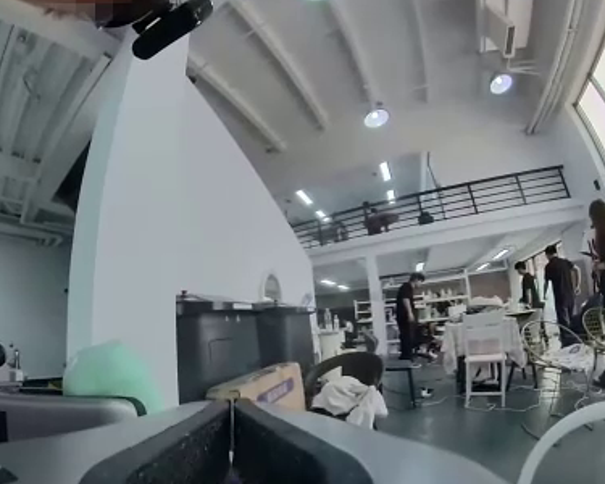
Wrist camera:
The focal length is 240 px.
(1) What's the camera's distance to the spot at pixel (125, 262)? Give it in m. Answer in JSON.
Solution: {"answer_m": 0.47}
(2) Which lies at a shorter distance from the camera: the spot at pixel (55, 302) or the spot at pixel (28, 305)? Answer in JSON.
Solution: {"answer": "spot at pixel (28, 305)"}
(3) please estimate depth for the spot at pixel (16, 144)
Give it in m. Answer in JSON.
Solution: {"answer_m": 1.23}
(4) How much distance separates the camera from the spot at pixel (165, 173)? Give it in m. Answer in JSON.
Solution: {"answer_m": 0.65}
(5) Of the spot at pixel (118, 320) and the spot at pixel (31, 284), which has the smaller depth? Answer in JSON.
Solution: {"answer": "spot at pixel (118, 320)"}
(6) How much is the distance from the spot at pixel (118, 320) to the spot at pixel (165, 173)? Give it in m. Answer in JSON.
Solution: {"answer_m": 0.45}
